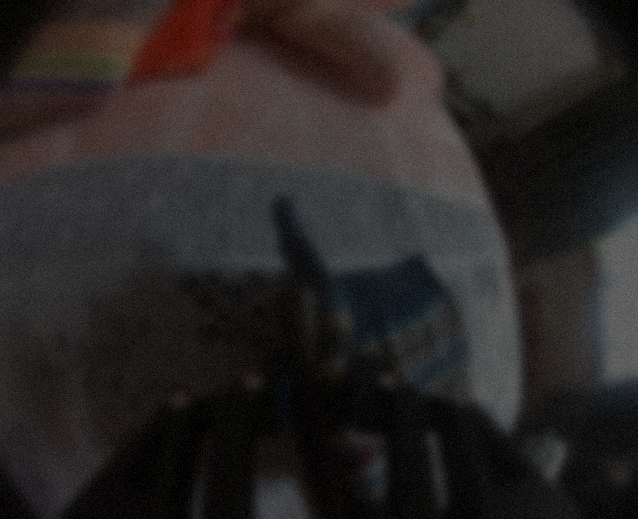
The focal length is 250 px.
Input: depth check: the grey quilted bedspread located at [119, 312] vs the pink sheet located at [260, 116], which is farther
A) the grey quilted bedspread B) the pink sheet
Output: B)
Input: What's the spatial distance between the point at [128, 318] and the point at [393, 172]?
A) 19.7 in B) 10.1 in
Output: A)
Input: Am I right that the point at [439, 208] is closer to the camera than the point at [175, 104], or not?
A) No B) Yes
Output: A)
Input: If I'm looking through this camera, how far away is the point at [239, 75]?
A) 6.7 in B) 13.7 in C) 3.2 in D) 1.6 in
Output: B)
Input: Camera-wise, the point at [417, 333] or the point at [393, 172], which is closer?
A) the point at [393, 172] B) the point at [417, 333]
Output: B)
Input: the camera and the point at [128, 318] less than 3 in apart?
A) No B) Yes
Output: A)
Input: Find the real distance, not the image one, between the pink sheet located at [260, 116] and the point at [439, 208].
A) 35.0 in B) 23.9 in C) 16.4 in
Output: C)
